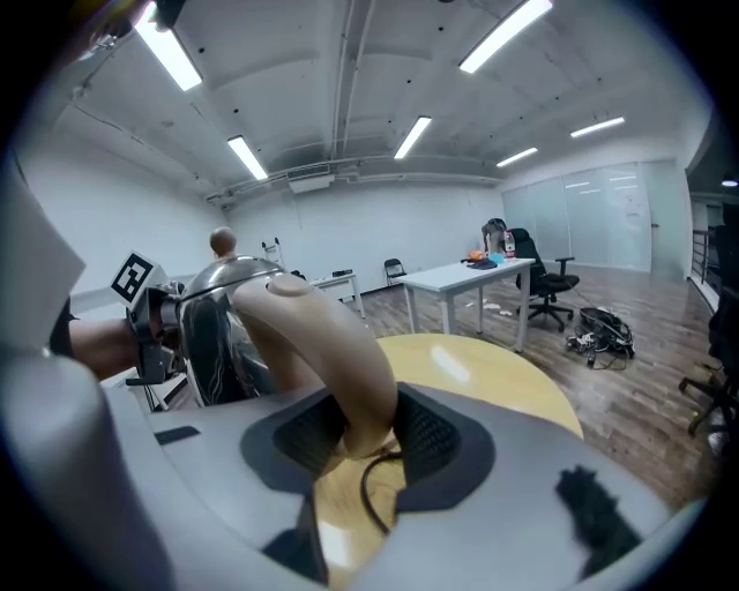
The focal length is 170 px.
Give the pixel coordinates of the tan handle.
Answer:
(329,348)

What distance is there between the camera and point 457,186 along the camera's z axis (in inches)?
180.10

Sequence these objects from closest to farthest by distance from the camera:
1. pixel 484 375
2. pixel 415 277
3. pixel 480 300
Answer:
1. pixel 484 375
2. pixel 415 277
3. pixel 480 300

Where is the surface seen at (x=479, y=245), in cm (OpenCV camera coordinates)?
(347.4, -165.1, 500.4)

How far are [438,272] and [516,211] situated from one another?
19.082 ft

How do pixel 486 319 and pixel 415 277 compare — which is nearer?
pixel 415 277

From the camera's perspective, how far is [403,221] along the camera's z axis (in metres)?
4.401

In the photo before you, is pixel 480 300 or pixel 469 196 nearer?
pixel 480 300

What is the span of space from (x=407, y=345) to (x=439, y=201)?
17.393 feet

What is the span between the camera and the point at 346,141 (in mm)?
3002

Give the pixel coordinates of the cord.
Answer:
[364, 489]

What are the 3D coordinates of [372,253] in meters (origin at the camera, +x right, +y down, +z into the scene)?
(0.005, -1.096, 4.367)

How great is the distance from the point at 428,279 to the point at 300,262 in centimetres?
368.8

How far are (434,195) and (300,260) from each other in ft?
13.474

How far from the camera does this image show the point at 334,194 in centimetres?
391.1

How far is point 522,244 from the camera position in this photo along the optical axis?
1.700 m

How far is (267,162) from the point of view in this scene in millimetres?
2758

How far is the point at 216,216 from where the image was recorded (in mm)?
2959

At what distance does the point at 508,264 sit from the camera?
3.156 ft
